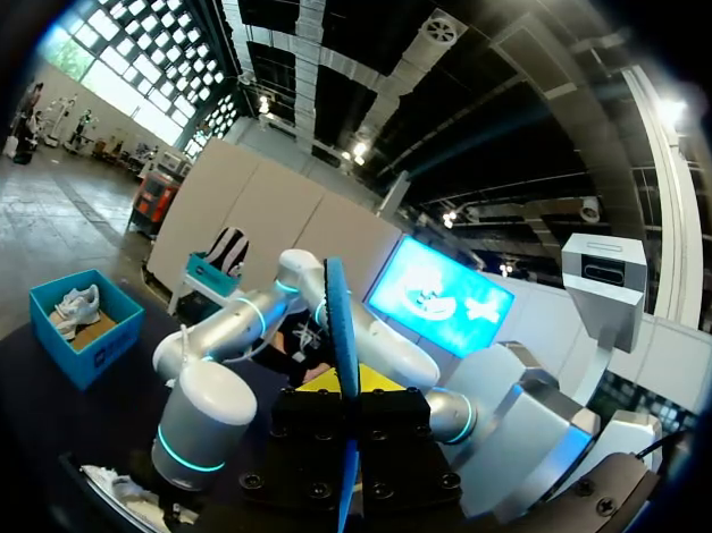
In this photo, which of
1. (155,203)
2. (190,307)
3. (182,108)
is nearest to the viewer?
(190,307)

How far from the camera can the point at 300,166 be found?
22.865 feet

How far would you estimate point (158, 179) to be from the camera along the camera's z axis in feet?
9.329

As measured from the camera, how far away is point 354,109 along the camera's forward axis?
4858 millimetres

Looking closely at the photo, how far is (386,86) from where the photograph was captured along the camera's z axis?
341.3 cm

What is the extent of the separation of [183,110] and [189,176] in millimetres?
4509

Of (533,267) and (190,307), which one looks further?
(533,267)

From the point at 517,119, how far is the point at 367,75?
265.2 cm

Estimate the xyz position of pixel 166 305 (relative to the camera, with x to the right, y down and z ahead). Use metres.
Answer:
(-2.080, 0.413, 2.007)

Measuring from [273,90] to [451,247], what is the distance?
7.233 meters

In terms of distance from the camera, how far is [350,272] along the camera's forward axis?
2.149 metres

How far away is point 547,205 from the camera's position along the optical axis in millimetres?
3776

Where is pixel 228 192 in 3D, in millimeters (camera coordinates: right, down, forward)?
(-1280, -760, 2105)

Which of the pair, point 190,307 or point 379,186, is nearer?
point 190,307

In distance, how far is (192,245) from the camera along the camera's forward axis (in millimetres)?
2081

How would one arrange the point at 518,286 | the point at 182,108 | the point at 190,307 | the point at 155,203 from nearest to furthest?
the point at 190,307 < the point at 518,286 < the point at 155,203 < the point at 182,108

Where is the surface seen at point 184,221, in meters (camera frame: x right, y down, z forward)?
(-1.839, -0.497, 2.075)

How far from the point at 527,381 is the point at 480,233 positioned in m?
7.122

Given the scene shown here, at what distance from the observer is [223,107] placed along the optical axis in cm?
523.1

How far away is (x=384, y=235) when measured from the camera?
216.0 centimetres

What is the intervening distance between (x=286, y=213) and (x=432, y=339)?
167.5 cm

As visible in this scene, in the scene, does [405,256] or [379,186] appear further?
[379,186]

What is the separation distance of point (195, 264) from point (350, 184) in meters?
6.292
